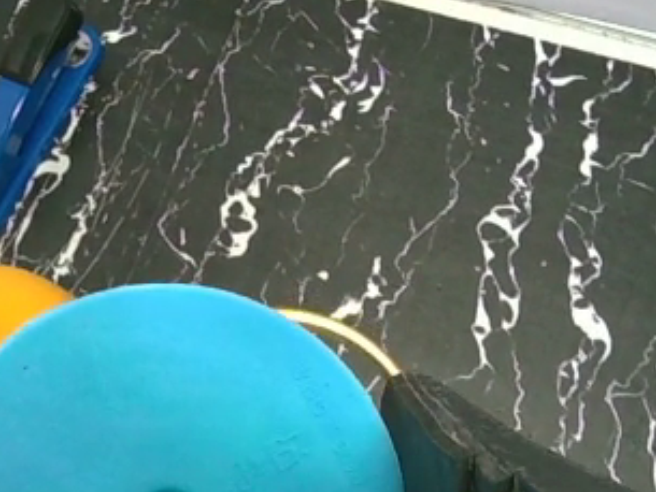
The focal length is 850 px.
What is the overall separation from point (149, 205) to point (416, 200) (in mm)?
166

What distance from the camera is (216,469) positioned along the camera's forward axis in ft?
0.420

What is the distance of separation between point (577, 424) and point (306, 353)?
1.292ft

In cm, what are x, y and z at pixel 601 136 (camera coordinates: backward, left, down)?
(-55.1, -16.7, -6.7)

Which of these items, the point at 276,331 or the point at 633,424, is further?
the point at 633,424

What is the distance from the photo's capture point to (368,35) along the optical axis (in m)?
0.571

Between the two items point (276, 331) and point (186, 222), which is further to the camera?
point (186, 222)

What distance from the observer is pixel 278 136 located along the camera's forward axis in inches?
21.52

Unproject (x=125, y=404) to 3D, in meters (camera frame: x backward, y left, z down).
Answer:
(-0.128, 0.031, 0.025)

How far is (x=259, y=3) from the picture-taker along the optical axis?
0.578m

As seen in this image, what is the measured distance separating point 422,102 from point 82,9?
0.785ft

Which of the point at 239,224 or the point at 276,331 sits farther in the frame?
the point at 239,224

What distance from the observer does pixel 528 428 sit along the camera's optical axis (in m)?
0.492

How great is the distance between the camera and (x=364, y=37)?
0.571 meters

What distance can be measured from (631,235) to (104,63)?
0.351 metres

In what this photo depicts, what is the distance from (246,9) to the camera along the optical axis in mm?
576

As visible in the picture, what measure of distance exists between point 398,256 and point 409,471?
39.4 centimetres

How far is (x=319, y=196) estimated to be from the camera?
534 millimetres

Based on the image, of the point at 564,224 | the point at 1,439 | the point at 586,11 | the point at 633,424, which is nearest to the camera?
the point at 1,439

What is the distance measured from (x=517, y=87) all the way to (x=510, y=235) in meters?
0.100

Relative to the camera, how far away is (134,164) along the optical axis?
538mm

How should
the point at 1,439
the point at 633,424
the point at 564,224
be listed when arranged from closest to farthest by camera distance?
the point at 1,439, the point at 633,424, the point at 564,224

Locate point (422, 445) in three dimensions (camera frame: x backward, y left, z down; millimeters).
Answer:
(-124, -13, 29)
